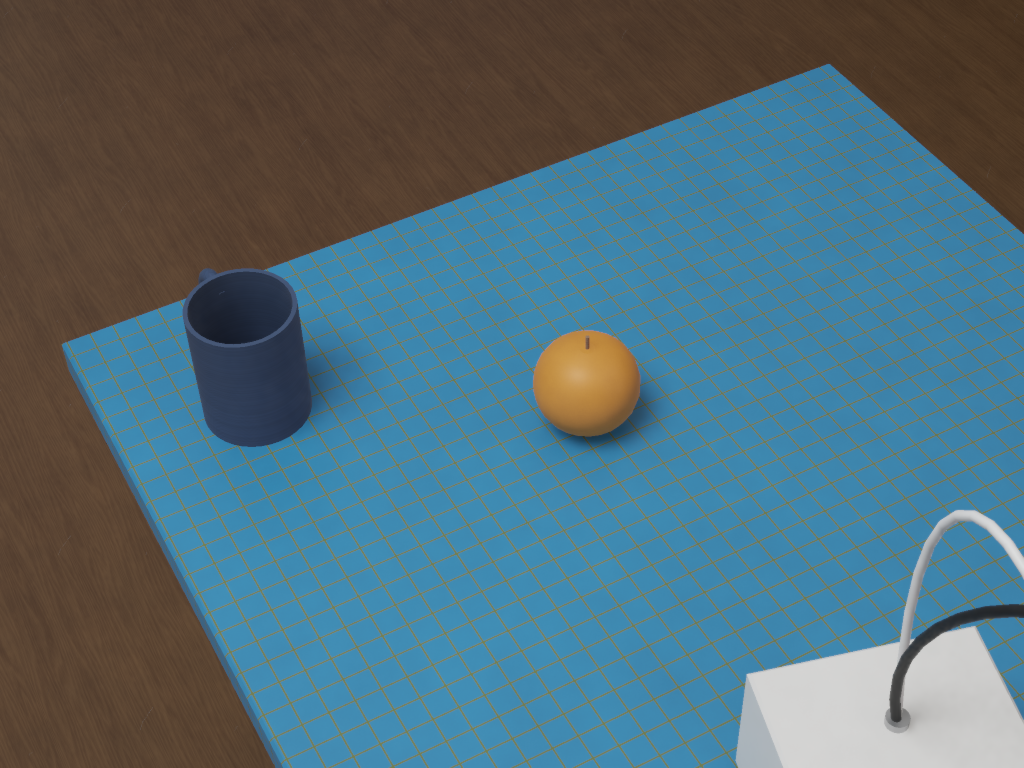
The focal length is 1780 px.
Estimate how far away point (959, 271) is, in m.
1.253
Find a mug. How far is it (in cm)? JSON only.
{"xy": [251, 374], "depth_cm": 110.4}
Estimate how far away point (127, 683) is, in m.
1.829
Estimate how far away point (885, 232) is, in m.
1.283
